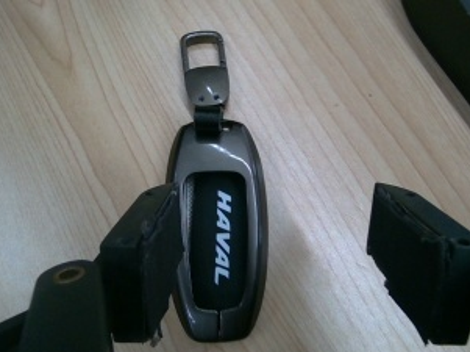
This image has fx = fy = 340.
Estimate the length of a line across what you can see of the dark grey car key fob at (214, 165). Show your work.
Real span ~ 14.1 cm
Opposite edges: (208, 31), (224, 340)
Span in pixels = sqrt((224 - 208)**2 + (340 - 31)**2) = 309 px
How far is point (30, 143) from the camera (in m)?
0.155
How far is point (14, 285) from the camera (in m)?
0.141
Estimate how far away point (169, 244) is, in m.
0.084
